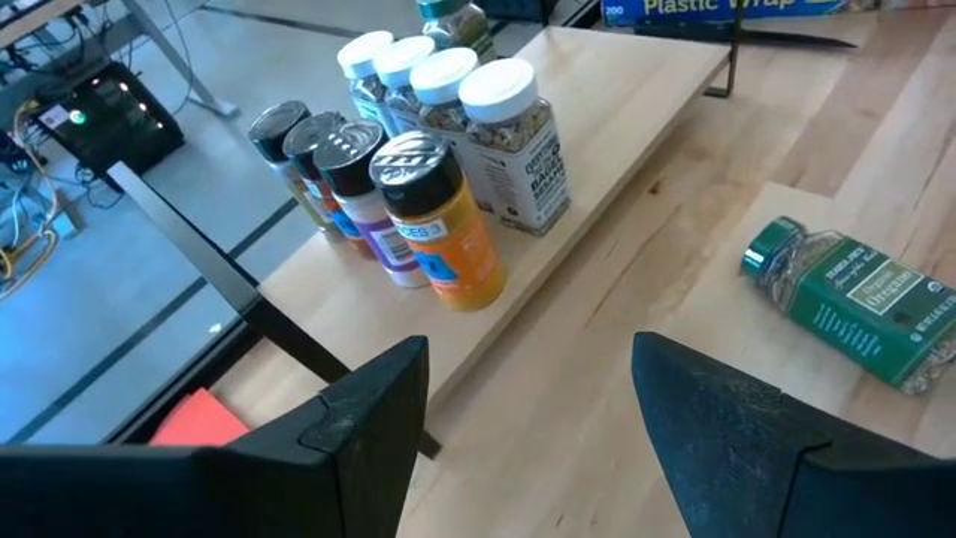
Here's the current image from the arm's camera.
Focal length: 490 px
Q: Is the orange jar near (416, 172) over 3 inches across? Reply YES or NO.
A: NO
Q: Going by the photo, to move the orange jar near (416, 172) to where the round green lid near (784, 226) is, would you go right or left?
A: Right
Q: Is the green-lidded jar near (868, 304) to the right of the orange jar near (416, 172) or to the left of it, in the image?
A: Right
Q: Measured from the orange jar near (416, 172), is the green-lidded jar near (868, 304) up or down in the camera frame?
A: Down
